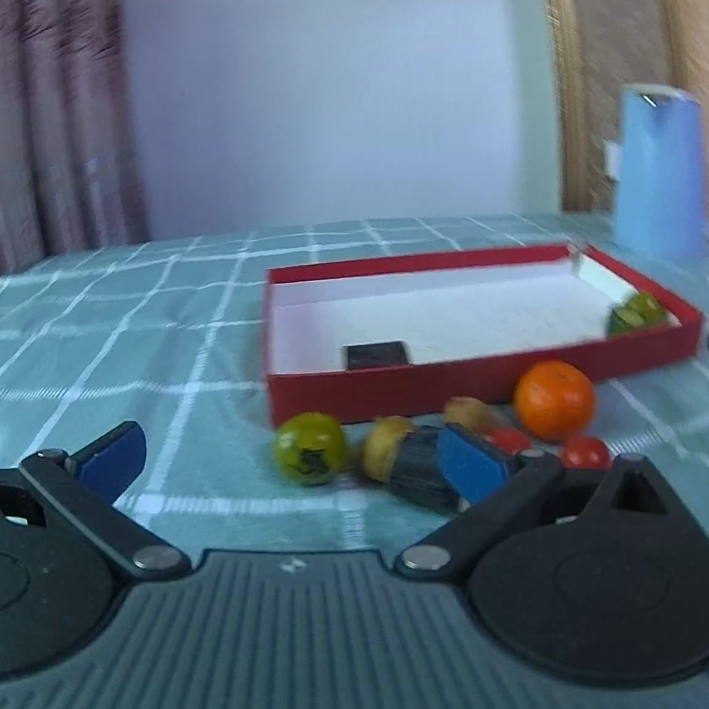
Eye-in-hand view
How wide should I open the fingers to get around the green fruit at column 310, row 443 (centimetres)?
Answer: 3.1
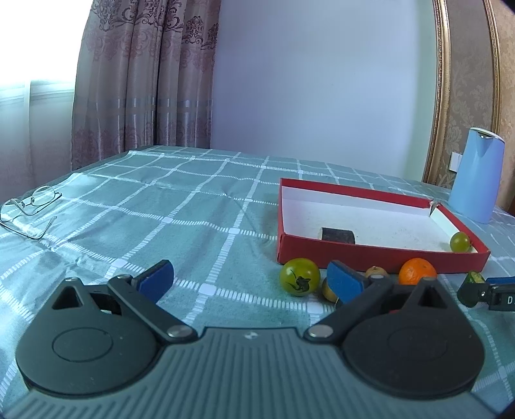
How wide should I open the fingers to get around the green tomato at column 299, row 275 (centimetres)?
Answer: 3.3
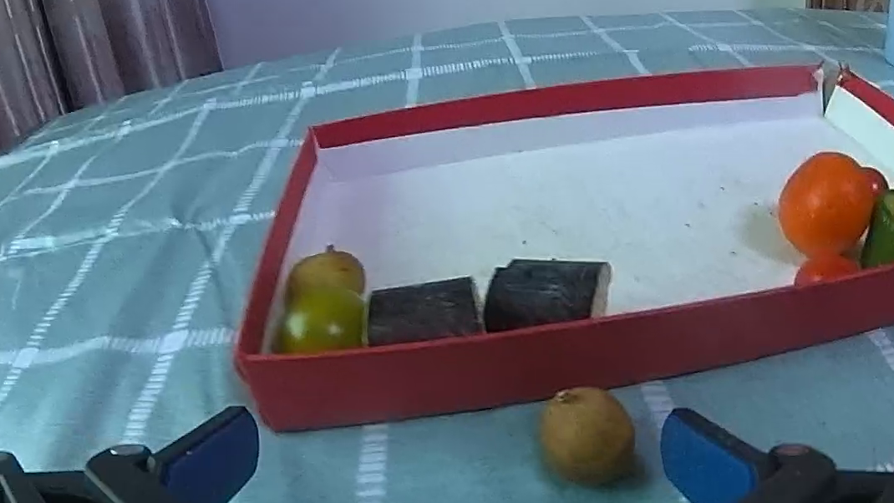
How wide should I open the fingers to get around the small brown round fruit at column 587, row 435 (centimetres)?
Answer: 2.4
